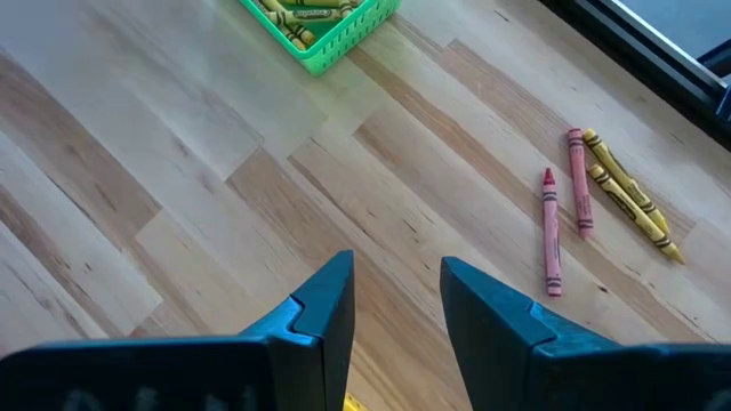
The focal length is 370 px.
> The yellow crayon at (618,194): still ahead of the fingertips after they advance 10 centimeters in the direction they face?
yep
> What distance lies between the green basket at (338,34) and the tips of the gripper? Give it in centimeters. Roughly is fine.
19
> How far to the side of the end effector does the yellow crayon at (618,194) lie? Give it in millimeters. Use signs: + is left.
-166
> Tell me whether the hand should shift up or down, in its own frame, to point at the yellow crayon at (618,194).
down
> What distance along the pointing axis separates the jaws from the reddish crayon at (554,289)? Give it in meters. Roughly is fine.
0.13
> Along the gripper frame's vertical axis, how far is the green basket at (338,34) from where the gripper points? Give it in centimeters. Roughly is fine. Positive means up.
8
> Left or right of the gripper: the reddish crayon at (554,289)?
right
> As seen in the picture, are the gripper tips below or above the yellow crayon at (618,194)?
below
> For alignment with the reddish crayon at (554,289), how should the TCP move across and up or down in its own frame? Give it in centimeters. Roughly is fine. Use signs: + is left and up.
[-12, -9]
